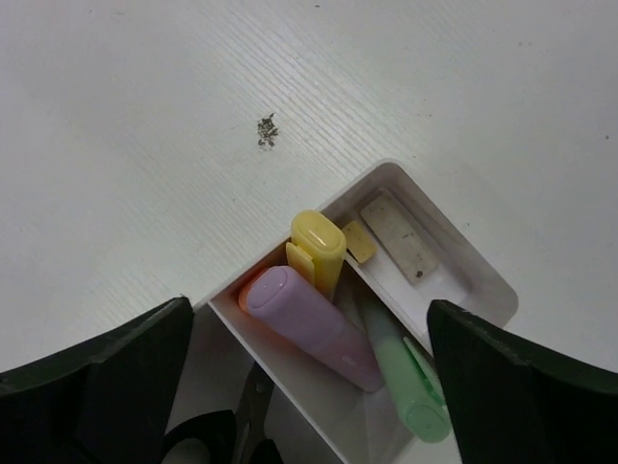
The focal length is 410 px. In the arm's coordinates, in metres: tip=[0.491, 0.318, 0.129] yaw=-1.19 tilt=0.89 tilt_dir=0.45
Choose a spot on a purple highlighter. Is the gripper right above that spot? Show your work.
Purple highlighter: pixel (316, 325)
Where the gripper would land: (308, 306)
Error right in the image ≈ 0.002 m
Error up in the image ≈ -0.008 m
Image right, in the arm's axes = (cos(yaw), sin(yaw)) = (cos(-1.19), sin(-1.19)) = (0.372, -0.928)
Image up, in the arm's axes = (-sin(yaw), cos(yaw)) = (0.928, 0.372)
Move = error right × image right + error up × image up = 0.002 × (0.372, -0.928) + (-0.008) × (0.928, 0.372) = (-0.007, -0.005) m
Target = tip + move = (0.491, 0.318) + (-0.007, -0.005) = (0.484, 0.313) m
Distance to move = √((-0.007)² + (-0.005)²) = 0.009 m
Lined up (within 0.02 m)? 0.009 < 0.02, so yes
